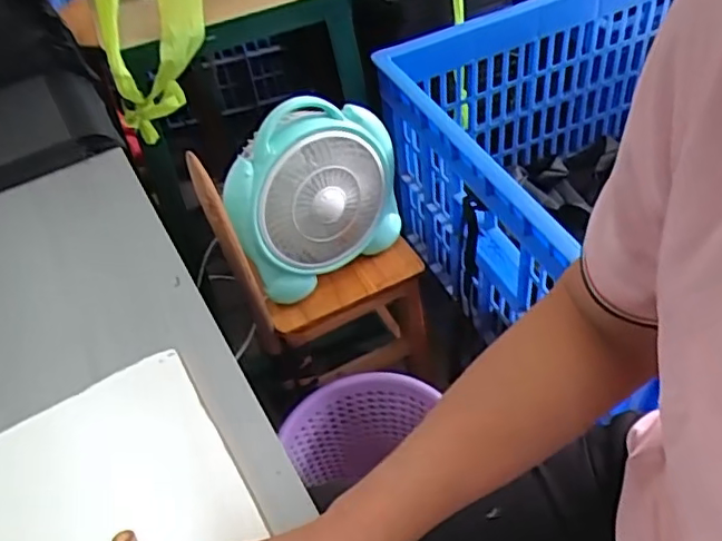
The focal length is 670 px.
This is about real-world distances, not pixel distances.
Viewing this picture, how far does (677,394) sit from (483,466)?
13.4cm

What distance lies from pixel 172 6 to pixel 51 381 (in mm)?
515

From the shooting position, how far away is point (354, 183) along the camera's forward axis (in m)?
0.87

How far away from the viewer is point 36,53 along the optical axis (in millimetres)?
727

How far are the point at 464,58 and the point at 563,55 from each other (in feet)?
0.69

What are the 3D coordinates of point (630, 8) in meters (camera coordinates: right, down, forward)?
(0.456, -0.445, 1.137)

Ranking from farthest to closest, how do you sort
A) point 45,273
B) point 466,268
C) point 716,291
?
point 466,268 → point 45,273 → point 716,291

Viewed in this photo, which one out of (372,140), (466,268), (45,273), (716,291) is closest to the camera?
(716,291)

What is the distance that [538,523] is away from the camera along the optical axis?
485 millimetres

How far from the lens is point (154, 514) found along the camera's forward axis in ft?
1.33

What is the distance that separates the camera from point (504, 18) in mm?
1043

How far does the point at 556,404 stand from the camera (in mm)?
380

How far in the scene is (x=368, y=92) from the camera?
110.5cm

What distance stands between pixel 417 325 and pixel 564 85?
0.52 metres

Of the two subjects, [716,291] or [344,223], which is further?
[344,223]

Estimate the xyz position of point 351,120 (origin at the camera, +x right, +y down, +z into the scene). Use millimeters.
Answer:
(-12, -187, 837)

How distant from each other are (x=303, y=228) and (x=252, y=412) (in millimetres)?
434

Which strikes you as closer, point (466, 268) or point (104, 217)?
point (104, 217)

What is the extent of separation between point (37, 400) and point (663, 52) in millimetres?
432

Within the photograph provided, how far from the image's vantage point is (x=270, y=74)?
5.491ft

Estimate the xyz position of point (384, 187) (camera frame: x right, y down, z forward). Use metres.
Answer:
(0.033, -0.114, 0.918)

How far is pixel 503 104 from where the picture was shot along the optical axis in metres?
1.16

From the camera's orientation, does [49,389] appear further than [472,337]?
No
